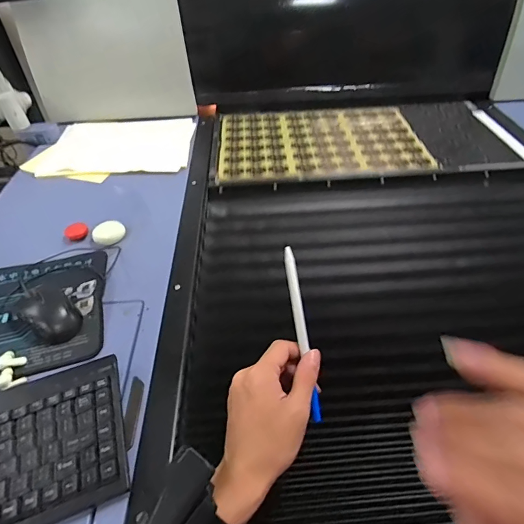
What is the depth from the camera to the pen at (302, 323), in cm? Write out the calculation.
Edge pixels: (286, 245), (319, 423)
Real span parallel to the image plane ≈ 17.8 cm
Span in the image = √((319 − 286)² + (423 − 245)²) = 181 px
Focal length ≈ 380 px
Depth = focal length × real span / span in the image = 380 × 17.8 / 181 = 37.4 cm
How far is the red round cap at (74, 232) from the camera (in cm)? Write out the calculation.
Edge pixels: (63, 232), (88, 232)
Real span parallel to the image plane ≈ 4.6 cm
Span in the image = 88 − 63 = 25 px
Depth = focal length × real span / span in the image = 380 × 4.6 / 25 = 69.9 cm
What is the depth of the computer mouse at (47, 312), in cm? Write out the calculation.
Edge pixels: (26, 291), (74, 337)
Real span parallel to the image plane ≈ 8.9 cm
Span in the image = √((74 − 26)² + (337 − 291)²) = 66 px
Depth = focal length × real span / span in the image = 380 × 8.9 / 66 = 51.2 cm
